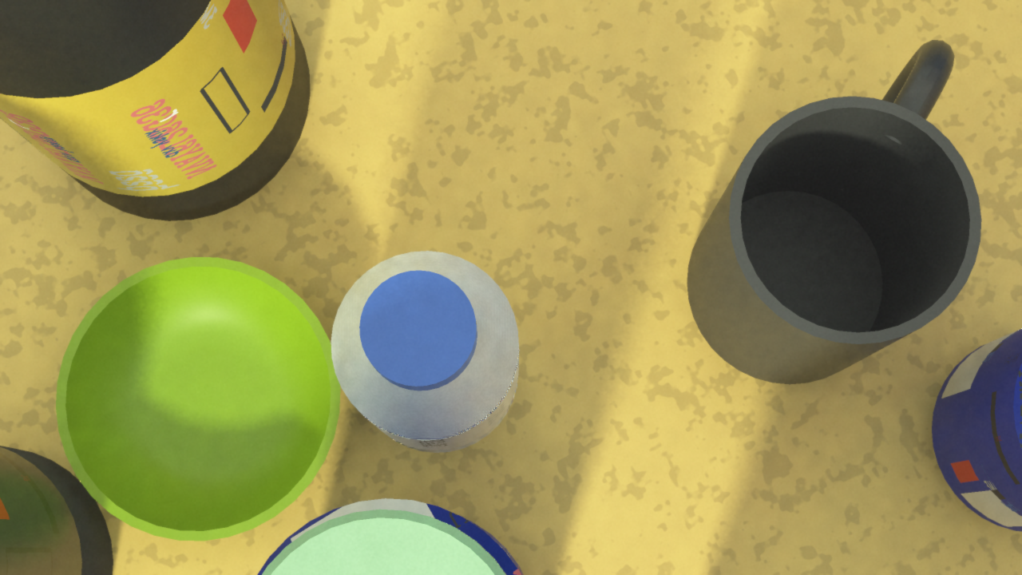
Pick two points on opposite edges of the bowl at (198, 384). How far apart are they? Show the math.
True size ≈ 8.6 cm
Edge pixels: (198, 257), (198, 540)
Size in pixels = 540 - 257 = 283 px
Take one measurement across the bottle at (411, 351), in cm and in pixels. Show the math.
True size ≈ 5.1 cm
Edge pixels: (331, 351), (518, 351)
Size in pixels = 518 - 331 = 187 px
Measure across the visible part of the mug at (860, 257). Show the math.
True size ≈ 6.5 cm
Edge pixels: (787, 114), (901, 338)
Size in pixels = √((901 - 787)² + (338 - 114)²) = 251 px
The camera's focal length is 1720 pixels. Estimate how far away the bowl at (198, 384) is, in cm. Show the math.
Depth = focal length · true size / size in pixels = 1720 · 8.6 / 283 = 52.3 cm
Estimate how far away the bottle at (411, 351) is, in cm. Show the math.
Depth = focal length · true size / size in pixels = 1720 · 5.1 / 187 = 46.9 cm
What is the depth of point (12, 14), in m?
0.345
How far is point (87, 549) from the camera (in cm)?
51.1
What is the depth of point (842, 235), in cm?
55.3
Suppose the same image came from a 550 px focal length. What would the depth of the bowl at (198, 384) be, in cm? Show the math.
Depth = focal length · true size / size in pixels = 550 · 8.6 / 283 = 16.7 cm
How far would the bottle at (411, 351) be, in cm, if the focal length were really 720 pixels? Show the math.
Depth = focal length · true size / size in pixels = 720 · 5.1 / 187 = 19.6 cm
